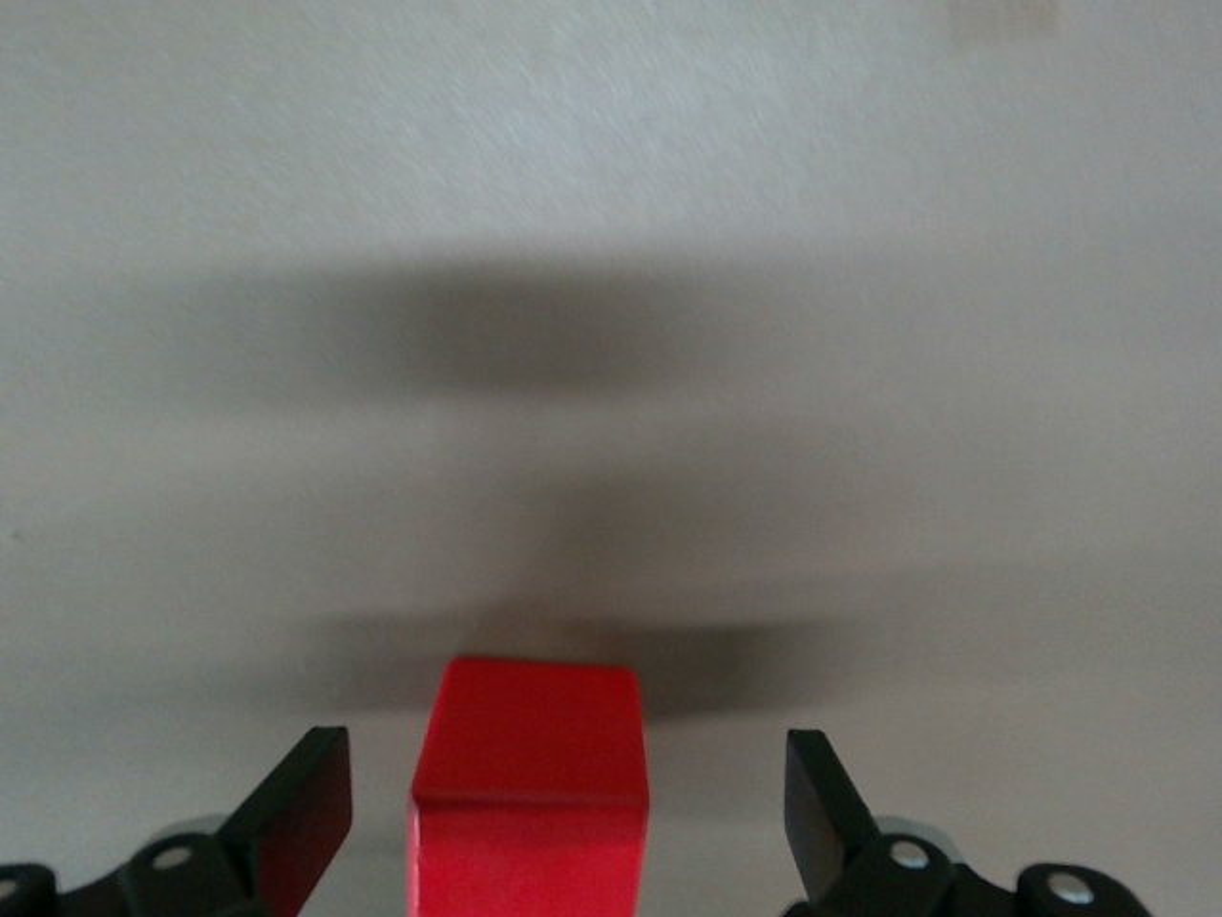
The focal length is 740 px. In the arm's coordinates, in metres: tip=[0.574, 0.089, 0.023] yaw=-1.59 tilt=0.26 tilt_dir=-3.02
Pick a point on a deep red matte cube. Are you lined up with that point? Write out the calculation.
Deep red matte cube: at (531, 793)
Spot straight below the gripper: (570, 746)
Error right in the picture: about -0.008 m
Error up in the picture: about -0.001 m
Picture right, in the arm's axes = (cos(yaw), sin(yaw)) = (cos(-1.59), sin(-1.59)) = (-0.019, -1.000)
Picture up, in the arm's axes = (-sin(yaw), cos(yaw)) = (1.000, -0.019)
Move = error right * picture right + error up * picture up = -0.008 * (-0.019, -1.000) + (-0.001) * (1.000, -0.019) = (-0.001, 0.008) m
New position = tip + move = (0.574, 0.089) + (-0.001, 0.008) = (0.573, 0.097) m
Distance to move = sqrt((-0.001)^2 + 0.008^2) = 0.008 m
Lined up (within 0.02 m)? 0.008 < 0.02, so yes
